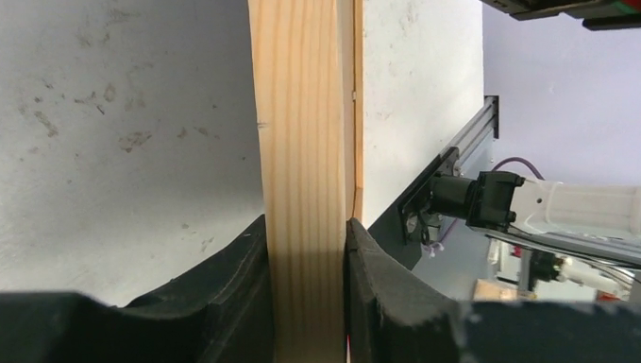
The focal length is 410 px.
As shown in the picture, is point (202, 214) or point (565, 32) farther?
point (565, 32)

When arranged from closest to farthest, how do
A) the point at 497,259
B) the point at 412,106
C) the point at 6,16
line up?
the point at 6,16, the point at 412,106, the point at 497,259

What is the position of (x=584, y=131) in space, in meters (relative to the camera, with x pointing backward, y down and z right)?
(-0.732, -0.090, 0.483)

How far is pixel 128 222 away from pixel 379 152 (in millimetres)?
312

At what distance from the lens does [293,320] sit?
111 millimetres

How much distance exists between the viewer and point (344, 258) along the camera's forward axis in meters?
0.11

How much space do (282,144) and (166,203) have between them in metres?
0.21

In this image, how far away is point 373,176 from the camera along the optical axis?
1.631 ft

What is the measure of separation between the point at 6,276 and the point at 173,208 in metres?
0.10

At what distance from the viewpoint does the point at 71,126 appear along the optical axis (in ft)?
0.76

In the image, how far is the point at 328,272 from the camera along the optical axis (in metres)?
0.11

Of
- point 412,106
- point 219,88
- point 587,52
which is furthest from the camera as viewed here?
point 587,52

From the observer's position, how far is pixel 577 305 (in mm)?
32

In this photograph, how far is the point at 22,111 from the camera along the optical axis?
0.700 ft

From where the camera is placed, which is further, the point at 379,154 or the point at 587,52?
the point at 587,52

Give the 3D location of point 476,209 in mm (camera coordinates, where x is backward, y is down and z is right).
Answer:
(-555, 38, 213)

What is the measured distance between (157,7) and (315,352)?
0.24 metres

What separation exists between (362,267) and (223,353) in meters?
0.04

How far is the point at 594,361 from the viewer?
30mm

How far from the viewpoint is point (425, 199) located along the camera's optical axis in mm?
613

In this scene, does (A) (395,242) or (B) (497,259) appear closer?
(A) (395,242)

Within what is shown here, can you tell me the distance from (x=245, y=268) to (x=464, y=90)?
0.67 m

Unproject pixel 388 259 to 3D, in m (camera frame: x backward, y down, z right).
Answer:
(-0.100, 0.019, 0.017)
